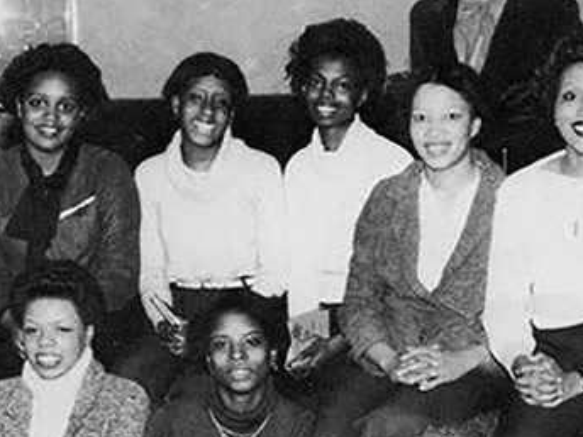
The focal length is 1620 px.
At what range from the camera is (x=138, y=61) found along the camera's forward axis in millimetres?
9916

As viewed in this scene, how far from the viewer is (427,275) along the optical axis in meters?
4.22

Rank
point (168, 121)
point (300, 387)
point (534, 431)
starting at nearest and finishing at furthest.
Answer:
1. point (534, 431)
2. point (300, 387)
3. point (168, 121)

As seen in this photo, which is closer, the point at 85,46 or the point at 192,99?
the point at 192,99

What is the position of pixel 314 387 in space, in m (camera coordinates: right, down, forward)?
(0.06, 0.47, 4.52)

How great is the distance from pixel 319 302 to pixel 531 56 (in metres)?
0.94

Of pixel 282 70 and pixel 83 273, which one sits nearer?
pixel 83 273

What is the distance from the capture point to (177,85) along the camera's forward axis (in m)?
4.84

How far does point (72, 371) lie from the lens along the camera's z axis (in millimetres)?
3962

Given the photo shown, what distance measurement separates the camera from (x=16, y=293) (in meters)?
4.02

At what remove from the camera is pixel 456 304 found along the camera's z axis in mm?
4177

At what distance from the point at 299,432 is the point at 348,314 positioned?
0.44 metres

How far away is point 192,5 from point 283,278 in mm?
5351

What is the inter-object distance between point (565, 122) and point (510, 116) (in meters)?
0.58

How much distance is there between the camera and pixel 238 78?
487 cm

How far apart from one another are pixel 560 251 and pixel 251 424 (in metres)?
0.87

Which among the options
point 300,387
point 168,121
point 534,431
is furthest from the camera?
point 168,121

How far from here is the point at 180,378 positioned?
4.21m

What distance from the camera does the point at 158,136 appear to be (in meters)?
9.86

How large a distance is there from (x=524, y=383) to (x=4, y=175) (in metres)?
1.72

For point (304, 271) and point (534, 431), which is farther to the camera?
point (304, 271)

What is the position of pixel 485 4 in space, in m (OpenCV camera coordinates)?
(0.56, -0.62, 4.65)

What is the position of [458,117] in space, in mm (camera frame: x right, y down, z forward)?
(433, -262, 4199)
